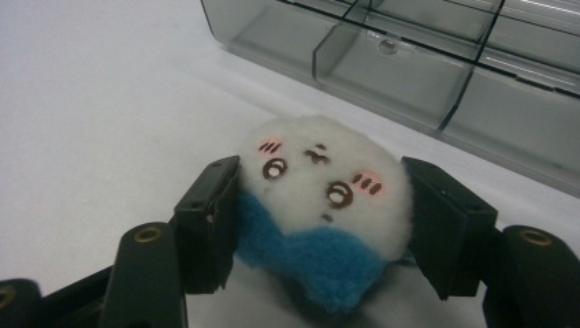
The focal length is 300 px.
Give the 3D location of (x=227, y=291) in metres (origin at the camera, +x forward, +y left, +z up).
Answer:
(0.104, 0.022, -0.045)

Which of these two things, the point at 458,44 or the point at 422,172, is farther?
the point at 458,44

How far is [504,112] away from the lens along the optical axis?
0.325ft

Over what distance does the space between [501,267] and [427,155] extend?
7.2cm

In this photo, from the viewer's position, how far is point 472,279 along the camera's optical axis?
6.9 centimetres

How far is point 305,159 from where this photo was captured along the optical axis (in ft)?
0.253

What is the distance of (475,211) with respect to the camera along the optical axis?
64 millimetres

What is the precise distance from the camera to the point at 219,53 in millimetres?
165

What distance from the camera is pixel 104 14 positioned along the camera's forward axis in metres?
0.189

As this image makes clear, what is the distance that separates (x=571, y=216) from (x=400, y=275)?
0.231 feet

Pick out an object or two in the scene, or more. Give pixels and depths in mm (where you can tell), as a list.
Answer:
- clear compartment box [438, 62]
- plush toy [322, 205]: 72 mm

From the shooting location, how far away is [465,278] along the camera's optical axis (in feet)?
0.225

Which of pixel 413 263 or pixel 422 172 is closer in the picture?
pixel 422 172

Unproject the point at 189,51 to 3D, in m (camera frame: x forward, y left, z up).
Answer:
(0.167, 0.056, 0.064)

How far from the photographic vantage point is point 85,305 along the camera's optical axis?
0.059m

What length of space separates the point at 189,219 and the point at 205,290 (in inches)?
0.75

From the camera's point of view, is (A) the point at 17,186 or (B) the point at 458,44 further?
(B) the point at 458,44

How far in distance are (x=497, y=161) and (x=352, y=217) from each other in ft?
0.285
